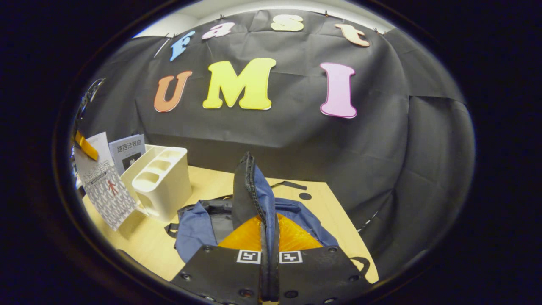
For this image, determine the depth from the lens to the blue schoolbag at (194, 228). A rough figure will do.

28 centimeters

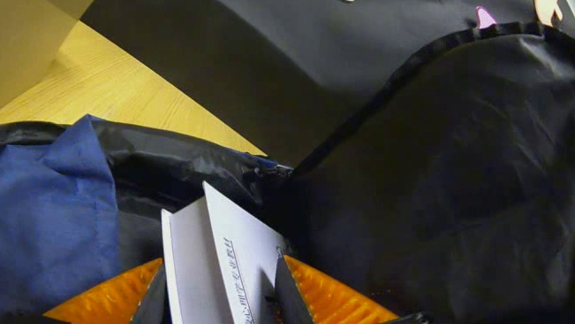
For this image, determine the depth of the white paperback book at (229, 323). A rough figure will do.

10 centimeters

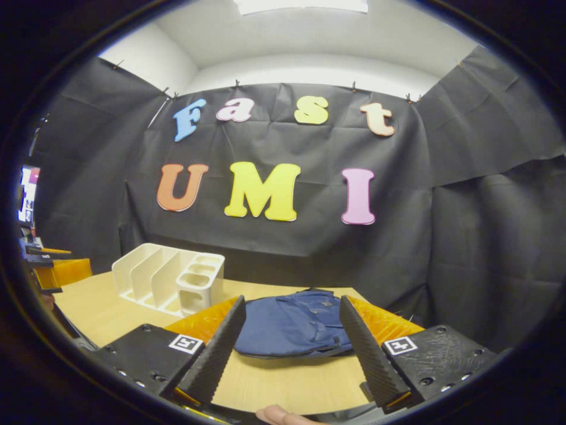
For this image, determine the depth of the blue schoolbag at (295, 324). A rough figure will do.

32 centimeters

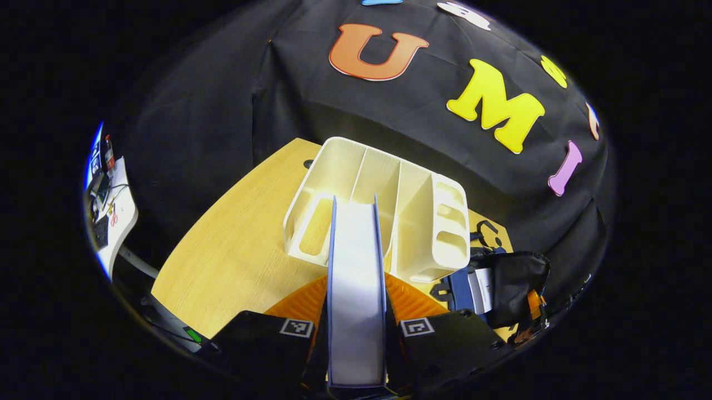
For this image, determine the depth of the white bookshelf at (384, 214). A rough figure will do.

48 centimeters

